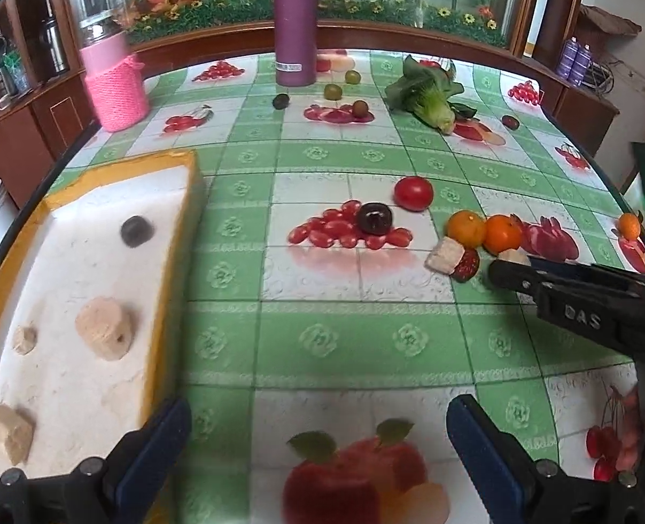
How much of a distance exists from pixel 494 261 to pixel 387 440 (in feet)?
0.460

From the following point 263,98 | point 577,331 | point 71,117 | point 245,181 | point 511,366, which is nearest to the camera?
point 577,331

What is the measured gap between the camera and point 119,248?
23.7cm

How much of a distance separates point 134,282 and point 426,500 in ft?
0.789

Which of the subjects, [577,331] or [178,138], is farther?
[178,138]

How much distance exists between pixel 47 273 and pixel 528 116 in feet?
2.381

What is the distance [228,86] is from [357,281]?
1.371 feet

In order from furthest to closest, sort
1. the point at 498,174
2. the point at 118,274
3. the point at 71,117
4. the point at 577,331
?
the point at 71,117 → the point at 498,174 → the point at 118,274 → the point at 577,331

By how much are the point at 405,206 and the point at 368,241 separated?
4.9cm

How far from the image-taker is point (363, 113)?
37.6 centimetres

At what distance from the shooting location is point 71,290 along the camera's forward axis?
0.210 metres

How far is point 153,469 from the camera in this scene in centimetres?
6.9

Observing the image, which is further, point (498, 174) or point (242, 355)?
point (498, 174)

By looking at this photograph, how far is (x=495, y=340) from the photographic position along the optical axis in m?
0.198

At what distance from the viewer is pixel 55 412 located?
148 mm

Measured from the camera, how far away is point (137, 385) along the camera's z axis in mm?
167

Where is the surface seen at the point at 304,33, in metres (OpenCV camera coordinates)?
(-0.023, -0.329, 0.387)

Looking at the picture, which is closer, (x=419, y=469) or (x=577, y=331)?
(x=577, y=331)

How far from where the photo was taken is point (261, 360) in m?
0.185

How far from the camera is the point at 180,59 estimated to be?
986 mm

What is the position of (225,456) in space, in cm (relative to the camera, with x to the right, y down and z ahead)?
(-5.2, 10.2, 14.7)

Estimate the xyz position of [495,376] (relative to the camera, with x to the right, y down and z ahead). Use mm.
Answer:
(113, 71, 181)

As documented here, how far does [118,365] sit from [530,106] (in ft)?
2.384
